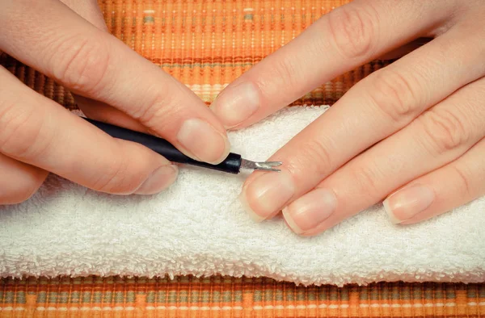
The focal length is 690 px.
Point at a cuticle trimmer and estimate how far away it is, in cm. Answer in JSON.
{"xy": [179, 156], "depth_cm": 20.3}
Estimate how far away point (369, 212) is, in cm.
21.4
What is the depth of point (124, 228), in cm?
20.8
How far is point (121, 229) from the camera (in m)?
0.21
